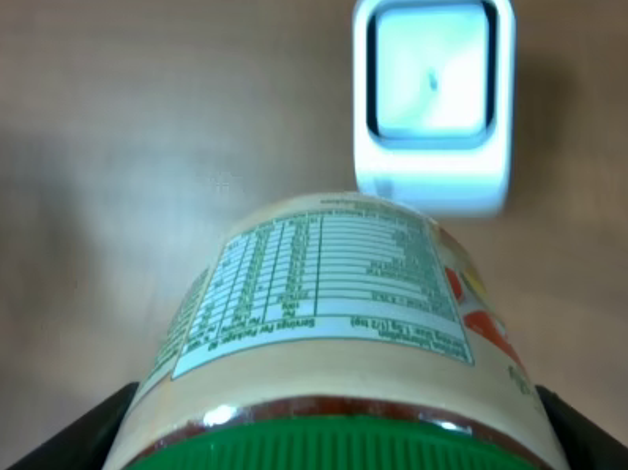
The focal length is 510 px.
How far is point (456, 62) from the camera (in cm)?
28.3
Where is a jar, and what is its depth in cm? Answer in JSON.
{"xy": [338, 391], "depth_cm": 5.9}
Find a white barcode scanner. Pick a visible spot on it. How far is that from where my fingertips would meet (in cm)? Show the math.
Where the fingertips would meet: pixel (337, 410), depth ≈ 9.5 cm
White barcode scanner: pixel (433, 18), depth ≈ 28.3 cm
Ahead = object depth - fingertip depth = 28.3 - 9.5 = 18.8 cm
Right of the fingertips ≈ 5.2 cm
Down from the fingertips ≈ -14.8 cm
Distance = sqrt(ahead^2 + right^2 + down^2) = sqrt(18.8^2 + 5.2^2 + (-14.8)^2) = 24.5 cm
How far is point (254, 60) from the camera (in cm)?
40.0
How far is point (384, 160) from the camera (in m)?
0.298
